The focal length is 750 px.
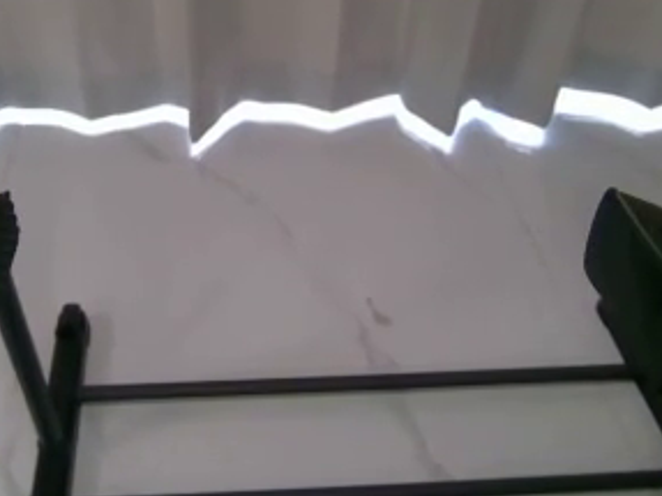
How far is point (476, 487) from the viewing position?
84.7 cm

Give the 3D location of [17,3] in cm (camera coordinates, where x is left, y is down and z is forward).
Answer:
(49.3, -38.5, 111.9)

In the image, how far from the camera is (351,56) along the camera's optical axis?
1272 mm

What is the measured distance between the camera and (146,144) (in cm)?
125.0

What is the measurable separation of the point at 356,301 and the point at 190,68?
18.45 inches

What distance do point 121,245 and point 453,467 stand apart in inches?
21.56

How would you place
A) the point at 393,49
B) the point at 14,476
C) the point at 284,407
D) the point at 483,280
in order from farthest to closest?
1. the point at 393,49
2. the point at 483,280
3. the point at 284,407
4. the point at 14,476

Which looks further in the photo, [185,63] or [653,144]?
[653,144]

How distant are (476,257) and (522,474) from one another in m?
0.349

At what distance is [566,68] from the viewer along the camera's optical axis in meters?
1.298

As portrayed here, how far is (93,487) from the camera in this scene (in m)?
0.799

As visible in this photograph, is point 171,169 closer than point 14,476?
No

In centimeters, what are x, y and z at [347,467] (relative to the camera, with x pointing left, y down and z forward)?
(-1.6, 24.7, 85.3)

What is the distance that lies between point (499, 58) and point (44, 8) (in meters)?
0.749

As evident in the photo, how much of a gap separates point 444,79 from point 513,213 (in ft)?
0.833

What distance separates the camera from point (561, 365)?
0.992 metres

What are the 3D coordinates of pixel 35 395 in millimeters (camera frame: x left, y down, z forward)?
(295, 148, 718)

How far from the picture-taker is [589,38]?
52.33 inches

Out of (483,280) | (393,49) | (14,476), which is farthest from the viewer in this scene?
(393,49)

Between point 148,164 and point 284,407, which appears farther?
point 148,164

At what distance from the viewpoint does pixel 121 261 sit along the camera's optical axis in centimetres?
104.7

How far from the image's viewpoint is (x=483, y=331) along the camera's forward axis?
3.353ft

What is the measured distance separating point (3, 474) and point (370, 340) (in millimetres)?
473
